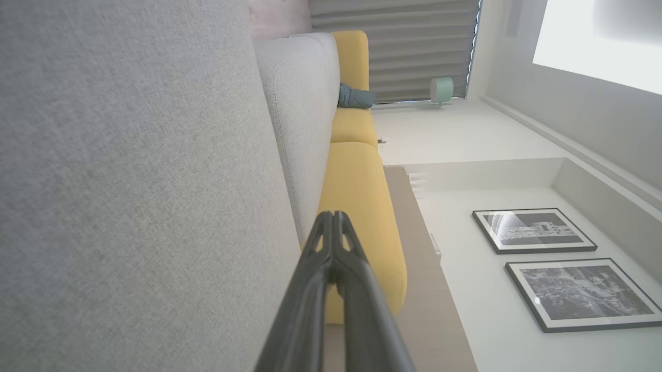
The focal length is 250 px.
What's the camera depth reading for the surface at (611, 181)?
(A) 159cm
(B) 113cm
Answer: (A)
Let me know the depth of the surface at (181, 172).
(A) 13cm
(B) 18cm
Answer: (B)
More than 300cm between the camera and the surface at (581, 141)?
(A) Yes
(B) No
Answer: (B)
